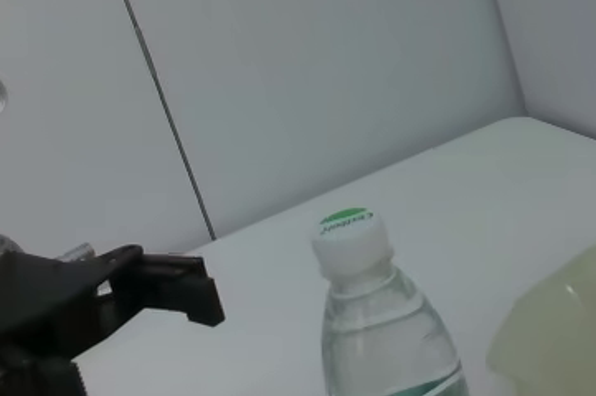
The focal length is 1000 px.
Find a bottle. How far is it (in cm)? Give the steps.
Position in the image: (397, 368)
Endpoints: (321, 363), (446, 328)
Span in the image = sqrt((446 - 321)^2 + (363 - 328)^2) = 130 px
Physical span: about 5.6 cm
Depth = focal length * physical span / span in the image = 1000 * 5.6 / 130 = 43.1 cm
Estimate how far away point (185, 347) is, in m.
0.744
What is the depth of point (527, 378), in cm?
51.8
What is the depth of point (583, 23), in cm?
85.6
